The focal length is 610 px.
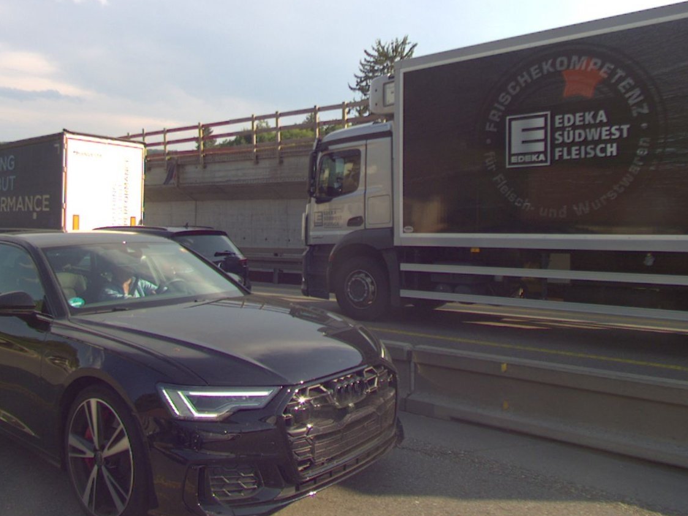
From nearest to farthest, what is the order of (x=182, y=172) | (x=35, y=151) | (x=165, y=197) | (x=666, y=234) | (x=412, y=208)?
1. (x=666, y=234)
2. (x=412, y=208)
3. (x=35, y=151)
4. (x=182, y=172)
5. (x=165, y=197)

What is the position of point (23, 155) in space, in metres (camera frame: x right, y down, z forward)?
(-9.24, -2.85, 16.60)

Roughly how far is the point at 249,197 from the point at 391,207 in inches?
543

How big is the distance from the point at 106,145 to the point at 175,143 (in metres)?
7.28

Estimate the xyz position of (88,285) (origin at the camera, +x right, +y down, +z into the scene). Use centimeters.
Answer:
(-207, 22, 476)

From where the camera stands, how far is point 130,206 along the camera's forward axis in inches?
660

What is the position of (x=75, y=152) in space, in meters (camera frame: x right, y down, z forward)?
(-7.08, -2.68, 15.27)

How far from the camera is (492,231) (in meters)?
8.26

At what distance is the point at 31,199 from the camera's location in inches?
637

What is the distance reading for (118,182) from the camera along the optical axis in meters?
16.4

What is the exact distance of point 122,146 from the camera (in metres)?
16.6

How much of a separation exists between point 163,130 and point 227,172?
3743 millimetres

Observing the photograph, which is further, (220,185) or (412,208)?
(220,185)

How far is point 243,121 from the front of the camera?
20940 millimetres

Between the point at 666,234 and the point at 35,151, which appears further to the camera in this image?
the point at 35,151

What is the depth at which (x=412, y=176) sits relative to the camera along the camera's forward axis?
899 cm

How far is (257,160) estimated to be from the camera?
20.8 m

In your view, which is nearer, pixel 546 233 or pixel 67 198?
pixel 546 233

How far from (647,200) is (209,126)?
57.1 ft

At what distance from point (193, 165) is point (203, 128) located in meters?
1.47

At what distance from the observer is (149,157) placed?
675 inches

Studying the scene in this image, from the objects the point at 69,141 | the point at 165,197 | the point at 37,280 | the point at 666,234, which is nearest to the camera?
the point at 37,280

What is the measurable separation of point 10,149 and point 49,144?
278 cm
